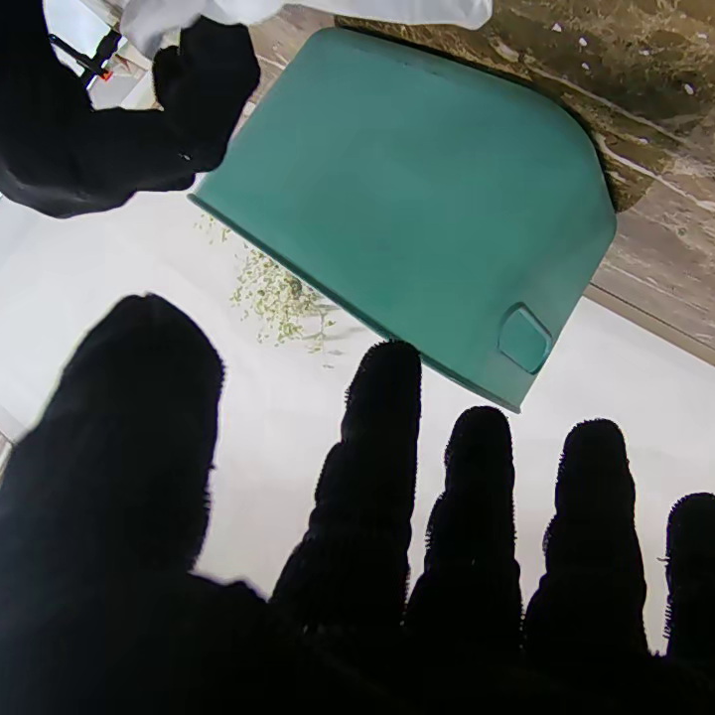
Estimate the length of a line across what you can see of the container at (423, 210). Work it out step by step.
Physical span ≈ 14.4 cm
Edge pixels: (349, 312), (499, 76)
Span in pixels = √((499 - 349)² + (312 - 76)²) = 280 px
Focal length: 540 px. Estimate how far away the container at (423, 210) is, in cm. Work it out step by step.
Distance from the camera = focal length × physical span / span in pixels = 540 × 14.4 / 280 = 27.8 cm
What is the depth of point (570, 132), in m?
0.275
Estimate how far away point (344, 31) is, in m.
0.330
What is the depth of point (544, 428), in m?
0.631
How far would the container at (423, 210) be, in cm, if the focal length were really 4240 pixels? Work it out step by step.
Distance from the camera = focal length × physical span / span in pixels = 4240 × 14.4 / 280 = 218.1 cm
